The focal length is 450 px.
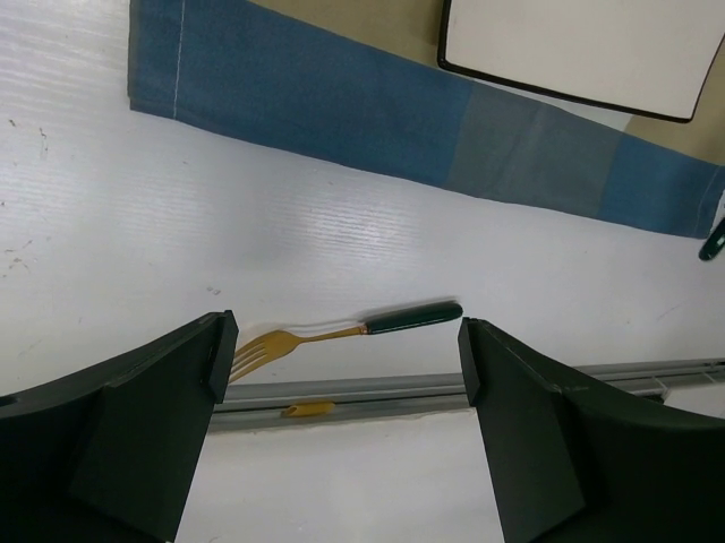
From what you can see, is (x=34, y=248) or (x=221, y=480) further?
(x=221, y=480)

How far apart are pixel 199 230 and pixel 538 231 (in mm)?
253

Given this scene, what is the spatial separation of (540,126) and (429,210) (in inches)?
3.58

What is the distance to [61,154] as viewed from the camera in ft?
0.707

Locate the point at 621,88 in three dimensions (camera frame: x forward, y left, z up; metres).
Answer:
(0.289, -0.170, 0.123)

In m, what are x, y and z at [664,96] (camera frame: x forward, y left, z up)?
(0.299, -0.205, 0.122)

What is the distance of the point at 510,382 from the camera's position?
106 millimetres

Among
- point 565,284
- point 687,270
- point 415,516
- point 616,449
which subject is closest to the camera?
point 616,449

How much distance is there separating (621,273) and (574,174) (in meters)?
0.154

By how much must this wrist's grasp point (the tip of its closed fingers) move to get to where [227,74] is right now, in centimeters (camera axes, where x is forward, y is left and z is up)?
(6.4, 5.9, 11.4)

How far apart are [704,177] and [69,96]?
0.461m

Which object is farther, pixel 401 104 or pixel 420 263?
pixel 420 263

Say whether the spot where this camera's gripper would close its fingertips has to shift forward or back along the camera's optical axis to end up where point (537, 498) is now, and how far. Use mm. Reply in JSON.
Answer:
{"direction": "back", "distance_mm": 60}

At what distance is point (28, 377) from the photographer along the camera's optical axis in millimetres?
272

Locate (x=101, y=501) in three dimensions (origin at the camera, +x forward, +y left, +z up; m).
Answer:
(0.081, 0.048, -0.042)

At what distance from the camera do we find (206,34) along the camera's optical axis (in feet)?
0.664

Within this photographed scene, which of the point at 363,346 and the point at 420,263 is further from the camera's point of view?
the point at 363,346

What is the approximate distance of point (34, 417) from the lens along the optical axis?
0.065 meters

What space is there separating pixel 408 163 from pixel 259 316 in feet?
0.467

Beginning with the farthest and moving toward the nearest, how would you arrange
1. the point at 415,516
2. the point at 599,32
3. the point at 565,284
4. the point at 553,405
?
the point at 415,516, the point at 565,284, the point at 599,32, the point at 553,405

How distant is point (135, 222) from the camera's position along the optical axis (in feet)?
0.802

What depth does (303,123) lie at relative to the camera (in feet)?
0.785

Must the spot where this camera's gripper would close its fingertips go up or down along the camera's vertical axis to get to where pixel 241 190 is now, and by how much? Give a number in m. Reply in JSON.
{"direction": "up", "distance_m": 0.066}

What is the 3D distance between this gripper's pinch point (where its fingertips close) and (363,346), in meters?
0.210

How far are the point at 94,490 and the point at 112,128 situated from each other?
19.2cm

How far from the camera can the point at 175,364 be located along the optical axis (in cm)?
11.1

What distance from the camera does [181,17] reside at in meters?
0.196
